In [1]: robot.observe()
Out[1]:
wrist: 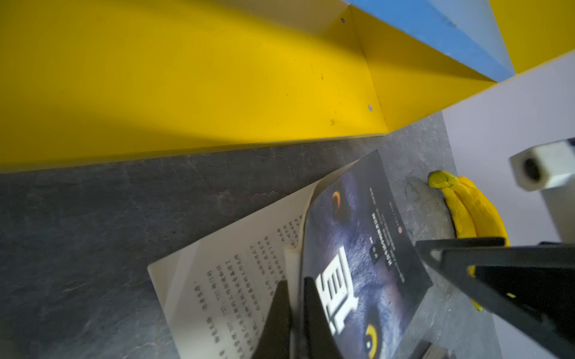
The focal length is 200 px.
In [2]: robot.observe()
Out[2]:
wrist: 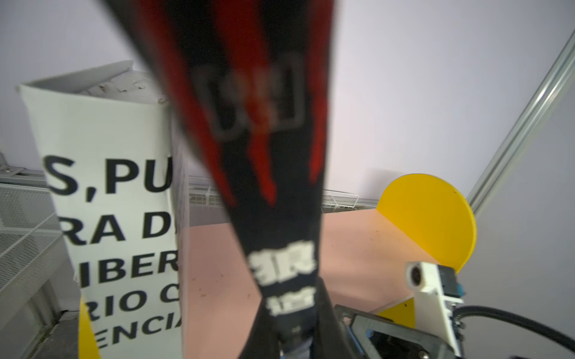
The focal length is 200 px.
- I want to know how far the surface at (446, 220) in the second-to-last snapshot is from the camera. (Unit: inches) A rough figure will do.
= 15
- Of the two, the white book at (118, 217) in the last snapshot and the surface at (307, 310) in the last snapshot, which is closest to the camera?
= surface at (307, 310) in the last snapshot
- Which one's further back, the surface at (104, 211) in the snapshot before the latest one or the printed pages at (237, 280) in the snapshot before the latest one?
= printed pages at (237, 280) in the snapshot before the latest one
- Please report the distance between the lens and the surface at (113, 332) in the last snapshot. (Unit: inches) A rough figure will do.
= 4
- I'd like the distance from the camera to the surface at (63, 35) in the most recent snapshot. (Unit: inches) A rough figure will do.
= 13
